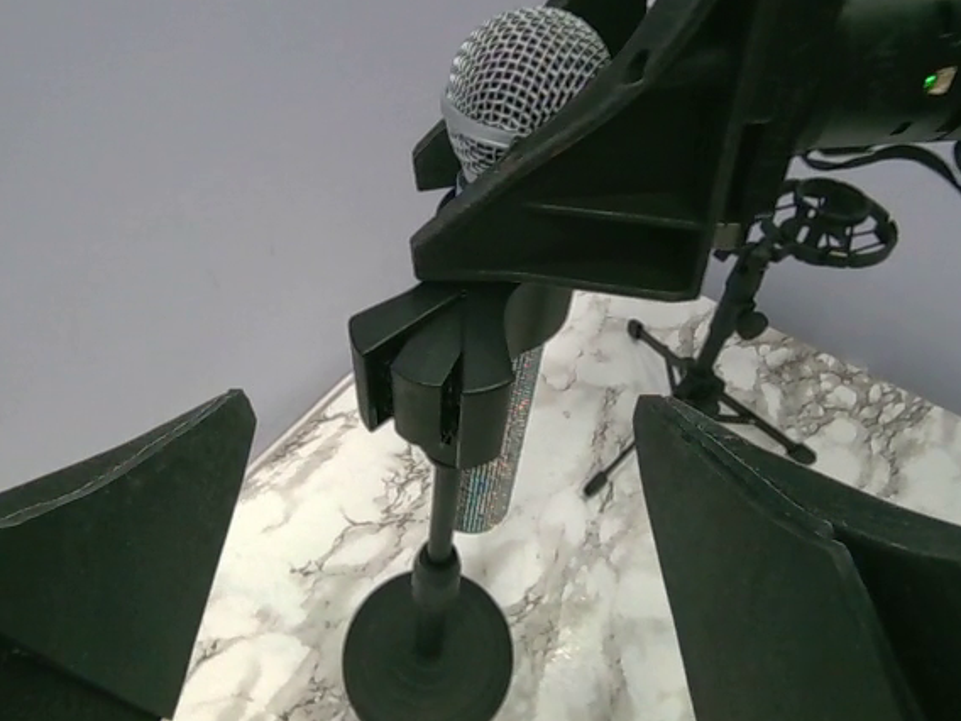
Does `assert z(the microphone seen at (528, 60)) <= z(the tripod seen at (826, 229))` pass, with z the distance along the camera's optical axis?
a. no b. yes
b
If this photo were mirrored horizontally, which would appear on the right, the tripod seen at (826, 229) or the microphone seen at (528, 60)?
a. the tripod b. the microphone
b
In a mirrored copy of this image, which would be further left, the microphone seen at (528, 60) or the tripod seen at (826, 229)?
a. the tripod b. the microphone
a
